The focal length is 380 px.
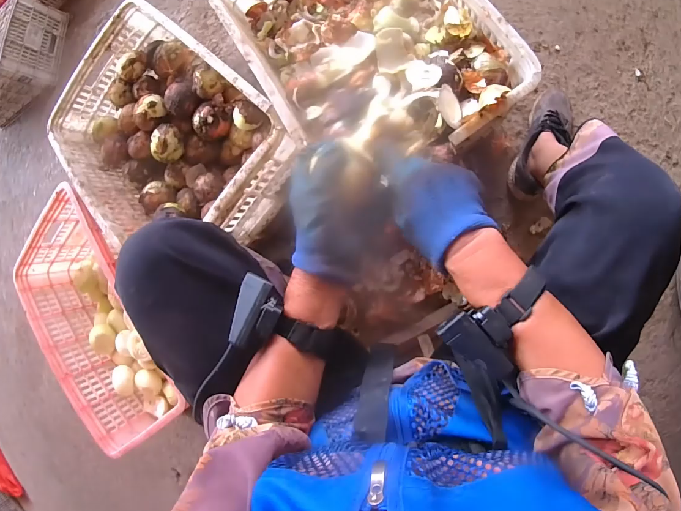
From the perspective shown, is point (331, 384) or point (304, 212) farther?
point (331, 384)

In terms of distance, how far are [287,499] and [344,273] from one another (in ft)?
0.725

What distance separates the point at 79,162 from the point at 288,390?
0.641 metres

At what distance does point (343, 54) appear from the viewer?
1.652ft

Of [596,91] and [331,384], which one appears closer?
[331,384]

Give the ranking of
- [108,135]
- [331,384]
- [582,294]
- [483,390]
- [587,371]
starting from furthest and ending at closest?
[108,135] > [331,384] > [483,390] > [582,294] > [587,371]

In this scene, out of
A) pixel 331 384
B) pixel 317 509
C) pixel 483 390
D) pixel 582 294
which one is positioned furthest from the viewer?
pixel 331 384

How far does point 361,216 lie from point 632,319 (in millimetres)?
285

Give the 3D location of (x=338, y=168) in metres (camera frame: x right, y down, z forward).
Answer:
(-0.002, -0.082, 0.349)

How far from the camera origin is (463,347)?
29.3cm

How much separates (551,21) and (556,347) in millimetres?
737

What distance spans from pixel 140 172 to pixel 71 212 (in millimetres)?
188

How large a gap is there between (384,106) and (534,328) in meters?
0.328

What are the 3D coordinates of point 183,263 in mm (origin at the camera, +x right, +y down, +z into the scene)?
(-151, 8, 340)

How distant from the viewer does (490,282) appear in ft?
1.007

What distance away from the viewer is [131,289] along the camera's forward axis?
344 millimetres

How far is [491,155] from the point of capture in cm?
68.2

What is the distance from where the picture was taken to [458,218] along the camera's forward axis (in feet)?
1.098

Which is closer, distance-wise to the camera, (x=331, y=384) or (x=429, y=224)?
(x=429, y=224)

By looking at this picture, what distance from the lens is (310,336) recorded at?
35.5 centimetres

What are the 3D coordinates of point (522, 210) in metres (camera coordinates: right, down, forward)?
(0.355, -0.087, 0.672)

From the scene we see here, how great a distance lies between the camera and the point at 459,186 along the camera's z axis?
33.3 cm

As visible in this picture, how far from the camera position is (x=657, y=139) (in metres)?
0.576
